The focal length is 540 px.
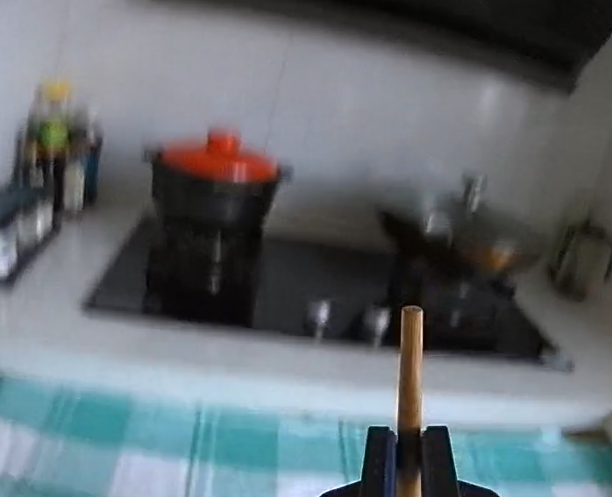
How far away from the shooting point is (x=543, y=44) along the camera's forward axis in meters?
0.962

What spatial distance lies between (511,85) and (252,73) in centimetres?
56.8

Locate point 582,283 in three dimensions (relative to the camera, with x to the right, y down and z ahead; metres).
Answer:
(0.635, 0.073, 1.133)

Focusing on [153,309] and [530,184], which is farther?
[530,184]

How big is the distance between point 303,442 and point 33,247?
55.3 cm

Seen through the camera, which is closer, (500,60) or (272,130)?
(500,60)

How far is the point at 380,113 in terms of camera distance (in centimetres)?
112.9

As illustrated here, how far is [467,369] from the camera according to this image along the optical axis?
0.744 meters

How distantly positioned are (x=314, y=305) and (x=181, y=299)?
0.196 meters

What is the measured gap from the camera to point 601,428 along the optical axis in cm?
71.0

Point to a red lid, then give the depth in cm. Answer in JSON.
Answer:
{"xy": [217, 159], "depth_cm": 82.1}

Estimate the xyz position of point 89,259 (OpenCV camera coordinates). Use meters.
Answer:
(-0.361, 0.012, 0.850)

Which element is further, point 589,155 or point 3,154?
point 589,155

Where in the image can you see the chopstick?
(409, 364)

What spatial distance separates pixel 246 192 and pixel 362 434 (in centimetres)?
39.6

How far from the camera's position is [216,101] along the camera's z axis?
109.6 cm

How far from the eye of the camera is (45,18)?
89.4 cm

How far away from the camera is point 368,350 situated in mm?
747

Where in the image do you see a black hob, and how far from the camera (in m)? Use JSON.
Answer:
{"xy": [319, 286], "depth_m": 0.919}

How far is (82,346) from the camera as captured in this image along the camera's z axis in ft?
2.048

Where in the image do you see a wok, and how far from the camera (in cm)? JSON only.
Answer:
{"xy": [469, 243], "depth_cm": 79.4}
